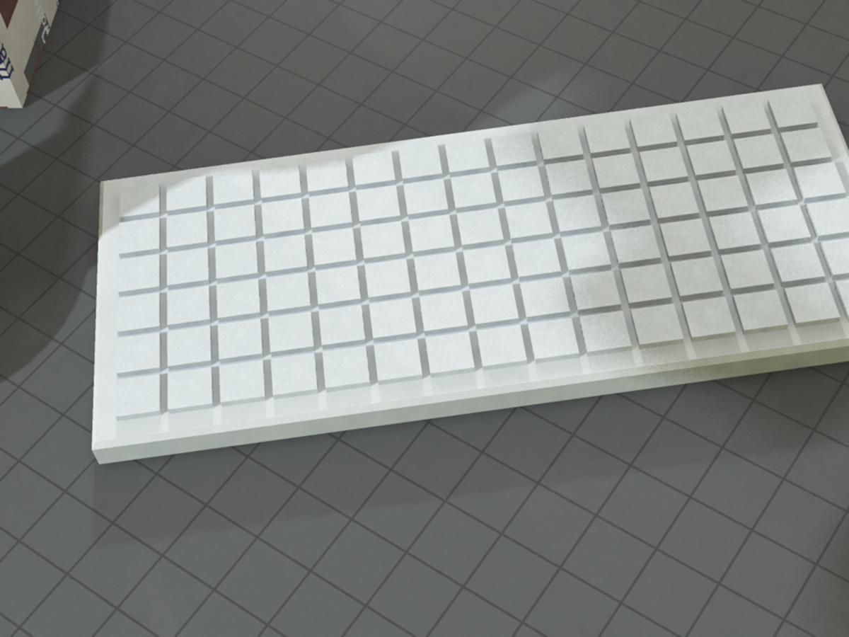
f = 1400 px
Query: Say the depth of the keyboard at (470, 272). In cm, please.
Result: 52.9
Query: How far is point (521, 303) from where the picture was taken? In cm, please.
Result: 52.2
Query: Along the viewing direction, how far away is point (182, 299)? In cm, please.
Result: 53.2
